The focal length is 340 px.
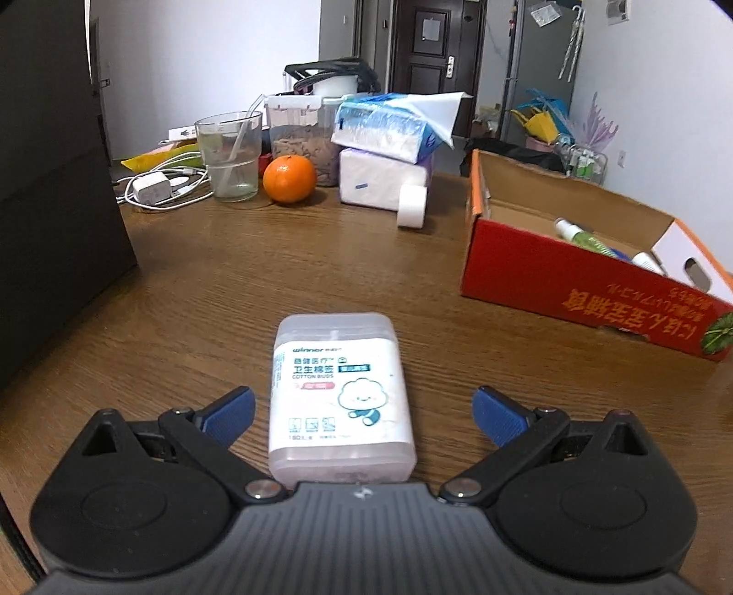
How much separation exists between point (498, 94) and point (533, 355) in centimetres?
463.4

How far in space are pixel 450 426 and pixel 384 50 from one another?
458.6 centimetres

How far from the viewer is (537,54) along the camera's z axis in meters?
1.935

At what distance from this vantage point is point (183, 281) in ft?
0.892

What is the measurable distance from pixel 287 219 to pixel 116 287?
0.196m

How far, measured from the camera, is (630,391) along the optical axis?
0.197m

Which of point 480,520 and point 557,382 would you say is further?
point 557,382

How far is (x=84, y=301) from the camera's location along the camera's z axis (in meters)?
0.234

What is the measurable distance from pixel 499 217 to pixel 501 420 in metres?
0.346

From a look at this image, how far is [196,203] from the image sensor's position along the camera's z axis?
1.300 ft

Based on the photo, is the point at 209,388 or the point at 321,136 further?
the point at 321,136

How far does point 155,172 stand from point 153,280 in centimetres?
25.1

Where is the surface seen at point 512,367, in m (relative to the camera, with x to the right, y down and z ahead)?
(0.100, 0.042, 0.215)

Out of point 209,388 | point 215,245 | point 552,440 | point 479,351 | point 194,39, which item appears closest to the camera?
point 552,440

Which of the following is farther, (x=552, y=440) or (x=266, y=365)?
(x=266, y=365)

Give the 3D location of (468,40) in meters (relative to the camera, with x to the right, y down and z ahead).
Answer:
(1.308, -3.360, 3.239)

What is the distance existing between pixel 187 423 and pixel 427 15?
16.028ft

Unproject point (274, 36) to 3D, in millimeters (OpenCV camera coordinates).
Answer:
(-698, -2075, 1966)

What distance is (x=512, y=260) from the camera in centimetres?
23.5

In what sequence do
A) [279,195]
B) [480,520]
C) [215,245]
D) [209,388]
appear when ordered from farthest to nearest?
1. [279,195]
2. [215,245]
3. [209,388]
4. [480,520]

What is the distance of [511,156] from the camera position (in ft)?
4.281

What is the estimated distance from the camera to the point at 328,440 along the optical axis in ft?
0.423

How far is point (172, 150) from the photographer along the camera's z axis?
460mm
